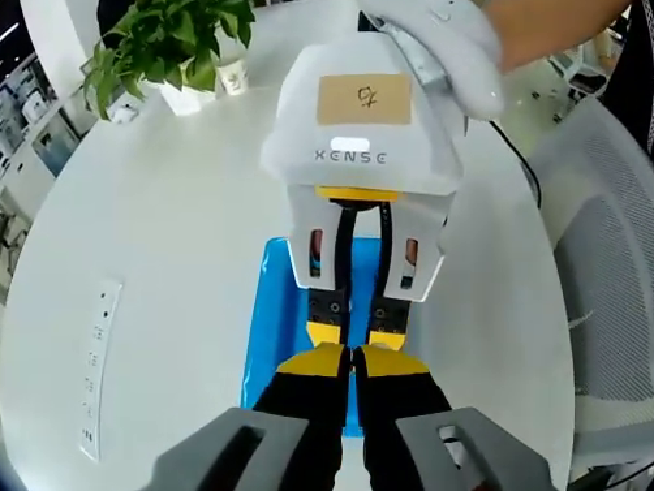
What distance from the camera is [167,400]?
234 millimetres

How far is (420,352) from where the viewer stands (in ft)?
0.776

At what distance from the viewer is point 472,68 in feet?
0.180

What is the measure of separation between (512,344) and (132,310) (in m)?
0.449

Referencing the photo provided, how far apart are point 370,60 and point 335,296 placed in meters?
0.119

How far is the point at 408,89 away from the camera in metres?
0.060

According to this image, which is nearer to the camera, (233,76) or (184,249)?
(184,249)

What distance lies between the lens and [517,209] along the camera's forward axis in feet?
0.959

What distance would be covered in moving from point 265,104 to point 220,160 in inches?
6.20

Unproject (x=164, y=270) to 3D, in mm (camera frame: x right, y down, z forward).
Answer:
(-213, 36, 316)

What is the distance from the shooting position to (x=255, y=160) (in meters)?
0.390

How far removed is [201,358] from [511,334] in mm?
323

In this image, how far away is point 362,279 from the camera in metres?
0.277

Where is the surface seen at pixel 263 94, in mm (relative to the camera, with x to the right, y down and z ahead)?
(-136, -305, 493)

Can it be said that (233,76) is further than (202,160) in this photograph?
Yes

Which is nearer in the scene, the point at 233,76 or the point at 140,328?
the point at 140,328

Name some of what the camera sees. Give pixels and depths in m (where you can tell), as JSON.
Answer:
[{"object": "container", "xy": [274, 326], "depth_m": 0.252}, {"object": "mesh chair", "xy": [632, 285]}]

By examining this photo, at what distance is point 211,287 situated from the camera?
11.71 inches
